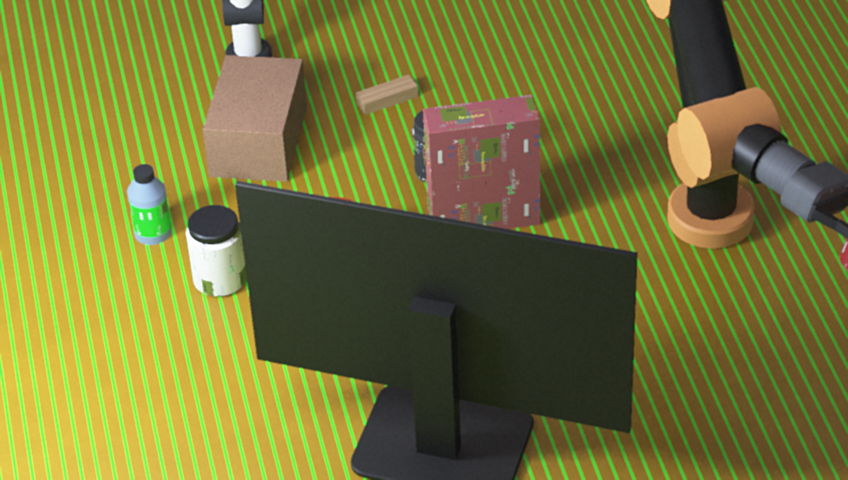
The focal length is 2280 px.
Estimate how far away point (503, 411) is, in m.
3.10
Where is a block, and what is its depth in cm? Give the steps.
Position in the image: (387, 94)
Edge pixels: (357, 104), (415, 85)
Apparent size = √((415 − 357)² + (104 − 85)²) = 61 px
Actual size ≈ 9.8 cm
Distance = focal length × actual size / apparent size = 2280 × 9.8 / 61 = 366.3 cm
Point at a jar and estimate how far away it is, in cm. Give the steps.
Position in the image: (216, 250)
Edge pixels: (209, 205), (222, 295)
Apparent size = √((222 − 209)² + (295 − 205)²) = 91 px
Actual size ≈ 13.3 cm
Distance = focal length × actual size / apparent size = 2280 × 13.3 / 91 = 333.2 cm
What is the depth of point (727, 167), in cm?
296.6
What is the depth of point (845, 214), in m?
3.38
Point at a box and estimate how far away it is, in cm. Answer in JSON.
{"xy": [255, 118], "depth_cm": 343.8}
